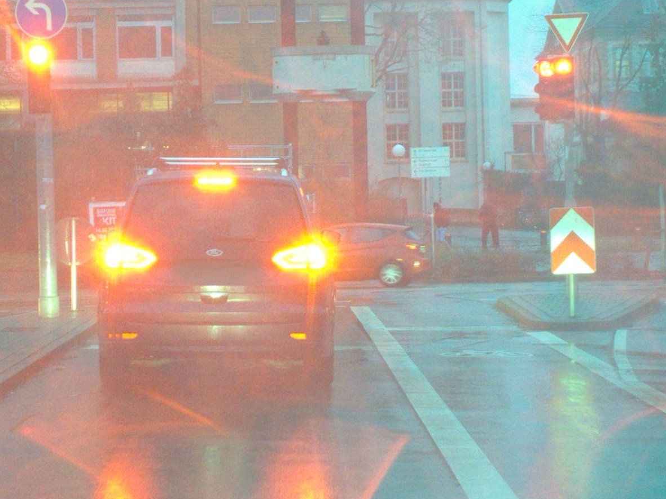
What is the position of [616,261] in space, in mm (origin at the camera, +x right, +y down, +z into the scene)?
(3246, 134, 22164)

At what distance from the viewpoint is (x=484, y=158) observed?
22.3 metres

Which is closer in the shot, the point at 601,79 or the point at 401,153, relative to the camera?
the point at 401,153

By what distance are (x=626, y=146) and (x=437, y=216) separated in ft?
7.54

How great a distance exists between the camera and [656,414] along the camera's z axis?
22.0 metres

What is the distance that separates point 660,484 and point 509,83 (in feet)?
15.9

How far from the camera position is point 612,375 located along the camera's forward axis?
22.2 meters

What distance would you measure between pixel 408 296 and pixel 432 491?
7.34 ft

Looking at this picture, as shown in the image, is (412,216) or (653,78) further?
(653,78)

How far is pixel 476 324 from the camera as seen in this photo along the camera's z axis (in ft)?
73.1

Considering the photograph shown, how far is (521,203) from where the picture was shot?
22.3 meters

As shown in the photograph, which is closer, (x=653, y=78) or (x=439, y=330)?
(x=439, y=330)

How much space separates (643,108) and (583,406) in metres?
3.45

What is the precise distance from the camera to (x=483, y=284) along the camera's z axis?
73.1ft

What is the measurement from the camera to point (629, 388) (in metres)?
22.1

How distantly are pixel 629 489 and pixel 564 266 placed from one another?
2.61 metres

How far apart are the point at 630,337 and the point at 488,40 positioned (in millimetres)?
3738

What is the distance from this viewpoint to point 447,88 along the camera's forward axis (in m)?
22.3

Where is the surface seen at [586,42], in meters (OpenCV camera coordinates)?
(3.29, -2.68, 25.18)

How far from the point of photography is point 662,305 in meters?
22.1

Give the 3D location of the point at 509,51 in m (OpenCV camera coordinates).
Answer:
(2.03, -2.26, 22.26)
